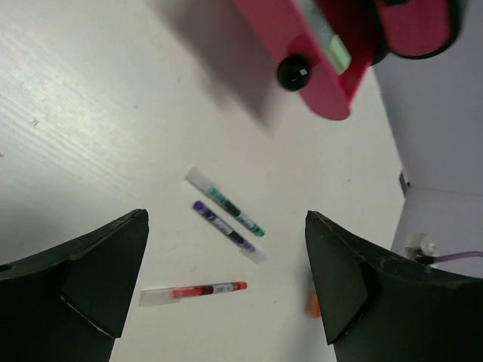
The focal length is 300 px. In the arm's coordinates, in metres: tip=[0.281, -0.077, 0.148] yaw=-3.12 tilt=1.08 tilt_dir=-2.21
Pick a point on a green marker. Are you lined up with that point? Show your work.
Green marker: pixel (197, 179)
Where the gripper would land, going straight down: (105, 191)
Error right in the image ≈ 0.092 m
Error up in the image ≈ 0.004 m
Image right, in the arm's axes = (cos(yaw), sin(yaw)) = (cos(-3.12), sin(-3.12)) = (-1.000, -0.022)
Image up, in the arm's axes = (-sin(yaw), cos(yaw)) = (0.022, -1.000)
Move = error right × image right + error up × image up = 0.092 × (-1.000, -0.022) + 0.004 × (0.022, -1.000) = (-0.092, -0.006) m
New position = tip + move = (0.281, -0.077) + (-0.092, -0.006) = (0.189, -0.083) m
Distance to move = √((-0.092)² + (-0.006)²) = 0.092 m
Lined up (within 0.02 m)? 0.092 ≥ 0.02, so no
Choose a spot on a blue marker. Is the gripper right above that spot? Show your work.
Blue marker: pixel (249, 250)
Where the gripper would land, going straight down: (105, 191)
Error right in the image ≈ 0.172 m
Error up in the image ≈ -0.092 m
Image right, in the arm's axes = (cos(yaw), sin(yaw)) = (cos(-3.12), sin(-3.12)) = (-1.000, -0.022)
Image up, in the arm's axes = (-sin(yaw), cos(yaw)) = (0.022, -1.000)
Move = error right × image right + error up × image up = 0.172 × (-1.000, -0.022) + (-0.092) × (0.022, -1.000) = (-0.174, 0.088) m
New position = tip + move = (0.281, -0.077) + (-0.174, 0.088) = (0.107, 0.011) m
Distance to move = √((-0.174)² + 0.088²) = 0.195 m
Lined up (within 0.02 m)? 0.195 ≥ 0.02, so no
